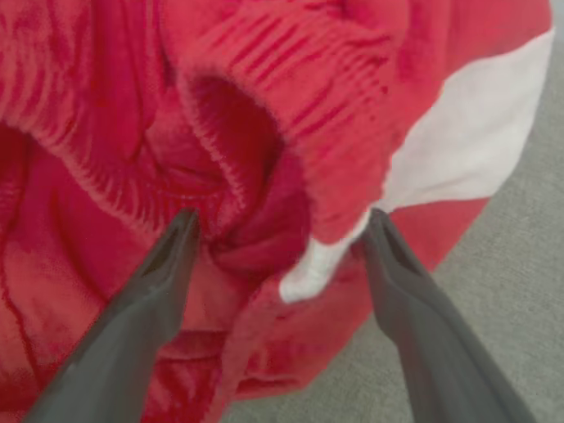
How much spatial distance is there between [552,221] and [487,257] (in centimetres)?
4.2

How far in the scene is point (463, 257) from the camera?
0.161 metres

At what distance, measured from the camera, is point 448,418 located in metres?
0.064

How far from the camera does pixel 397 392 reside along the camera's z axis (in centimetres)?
13.6

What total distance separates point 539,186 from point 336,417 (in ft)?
0.460

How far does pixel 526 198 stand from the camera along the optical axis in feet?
0.591

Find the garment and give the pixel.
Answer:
(20,101)

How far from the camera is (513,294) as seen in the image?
15.8 centimetres

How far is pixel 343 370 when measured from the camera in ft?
0.447

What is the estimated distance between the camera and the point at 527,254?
6.57 inches

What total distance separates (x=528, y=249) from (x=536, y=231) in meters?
0.011

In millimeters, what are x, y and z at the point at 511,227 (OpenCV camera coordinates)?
(99, 7, 172)

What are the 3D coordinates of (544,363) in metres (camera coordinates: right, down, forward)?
(0.098, 0.057, 0.147)

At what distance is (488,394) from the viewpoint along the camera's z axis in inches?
2.47
